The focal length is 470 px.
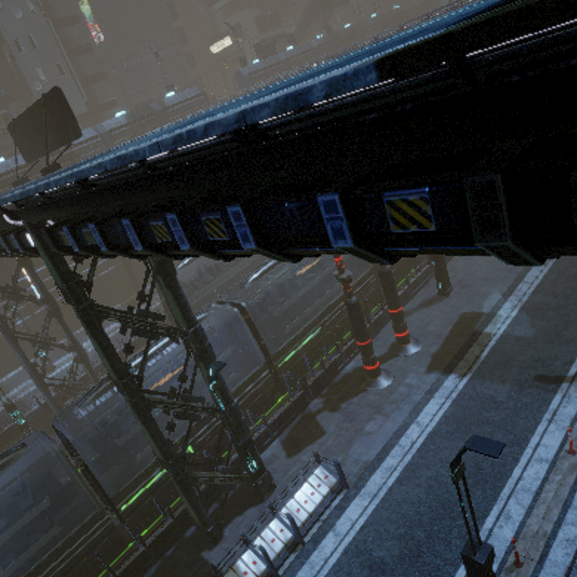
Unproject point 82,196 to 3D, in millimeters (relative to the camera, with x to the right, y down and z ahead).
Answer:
(-3360, -1491, 7365)

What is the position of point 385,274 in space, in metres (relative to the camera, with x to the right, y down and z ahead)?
(3.79, -0.54, 19.76)

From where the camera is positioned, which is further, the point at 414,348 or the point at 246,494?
the point at 414,348

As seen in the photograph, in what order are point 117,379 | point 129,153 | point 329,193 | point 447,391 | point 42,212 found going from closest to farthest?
point 329,193 < point 129,153 < point 42,212 < point 117,379 < point 447,391

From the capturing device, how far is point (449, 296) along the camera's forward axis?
79.1 feet

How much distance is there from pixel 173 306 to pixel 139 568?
28.2ft

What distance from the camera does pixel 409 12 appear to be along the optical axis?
6986 cm

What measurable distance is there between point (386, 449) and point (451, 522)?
11.2 feet

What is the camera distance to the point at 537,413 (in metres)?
16.1

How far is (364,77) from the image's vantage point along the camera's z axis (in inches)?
110

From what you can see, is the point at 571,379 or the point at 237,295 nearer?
the point at 571,379

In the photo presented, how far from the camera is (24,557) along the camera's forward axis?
13.4 m

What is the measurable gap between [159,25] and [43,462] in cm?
4986

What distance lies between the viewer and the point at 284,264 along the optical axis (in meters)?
29.9

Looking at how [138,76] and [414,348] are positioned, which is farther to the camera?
[138,76]

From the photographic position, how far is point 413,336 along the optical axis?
21985 mm

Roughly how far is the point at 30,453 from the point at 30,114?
1678 cm

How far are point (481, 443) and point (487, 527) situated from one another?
6269mm

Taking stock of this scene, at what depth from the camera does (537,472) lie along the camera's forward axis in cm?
1415

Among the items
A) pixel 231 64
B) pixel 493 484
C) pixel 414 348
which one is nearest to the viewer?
pixel 493 484

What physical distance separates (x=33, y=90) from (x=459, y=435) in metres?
49.7

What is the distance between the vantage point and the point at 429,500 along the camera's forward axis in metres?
14.3

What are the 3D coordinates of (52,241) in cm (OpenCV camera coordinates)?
(-522, -102, 993)
